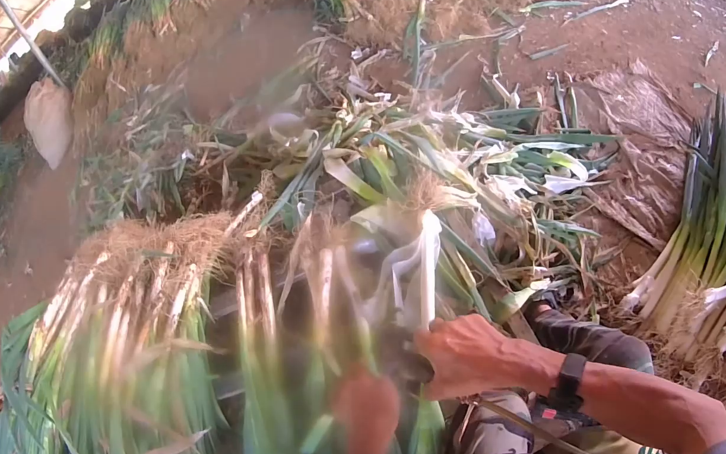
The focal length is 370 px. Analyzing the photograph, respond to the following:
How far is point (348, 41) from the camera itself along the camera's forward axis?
1439 millimetres

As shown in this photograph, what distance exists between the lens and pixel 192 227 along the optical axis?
2.250 ft

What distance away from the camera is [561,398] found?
29.0 cm

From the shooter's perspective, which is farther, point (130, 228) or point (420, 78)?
point (420, 78)

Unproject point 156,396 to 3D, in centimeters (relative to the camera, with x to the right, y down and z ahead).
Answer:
(-36.2, 29.8, 51.8)

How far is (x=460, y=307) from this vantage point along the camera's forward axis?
56.3 cm

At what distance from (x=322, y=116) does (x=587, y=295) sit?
0.952 m

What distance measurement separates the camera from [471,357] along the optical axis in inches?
13.38

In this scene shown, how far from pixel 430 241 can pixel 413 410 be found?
27.8 centimetres

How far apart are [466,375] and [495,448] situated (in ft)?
0.467

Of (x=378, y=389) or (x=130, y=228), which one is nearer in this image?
(x=378, y=389)

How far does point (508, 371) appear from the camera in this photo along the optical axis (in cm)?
31.9

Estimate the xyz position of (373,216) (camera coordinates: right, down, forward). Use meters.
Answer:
(0.018, -0.020, 0.667)

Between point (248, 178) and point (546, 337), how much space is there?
3.313 ft

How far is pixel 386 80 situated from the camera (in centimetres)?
129.2

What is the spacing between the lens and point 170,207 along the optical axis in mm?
1217

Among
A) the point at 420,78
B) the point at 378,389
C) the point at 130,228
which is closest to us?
the point at 378,389

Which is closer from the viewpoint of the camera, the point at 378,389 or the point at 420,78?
the point at 378,389

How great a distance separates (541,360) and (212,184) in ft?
3.832

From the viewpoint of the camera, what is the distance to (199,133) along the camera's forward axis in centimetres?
132.5

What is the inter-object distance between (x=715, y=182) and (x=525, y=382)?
0.803m

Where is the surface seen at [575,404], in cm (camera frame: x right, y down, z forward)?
(20.8, 17.6, 28.4)

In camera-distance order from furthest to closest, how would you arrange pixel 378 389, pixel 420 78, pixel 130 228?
pixel 420 78 > pixel 130 228 > pixel 378 389
